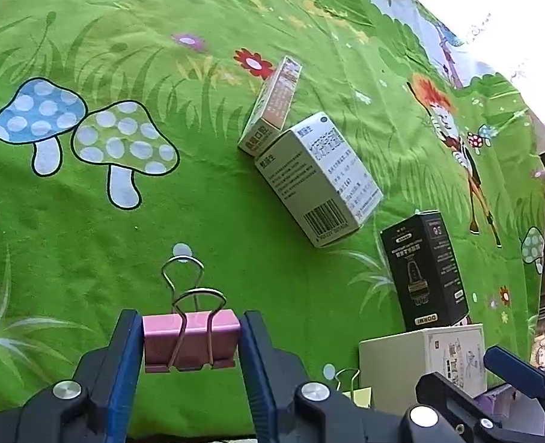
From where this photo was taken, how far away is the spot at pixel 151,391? 146 mm
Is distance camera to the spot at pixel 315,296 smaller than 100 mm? nope
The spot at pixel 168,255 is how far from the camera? 175 mm
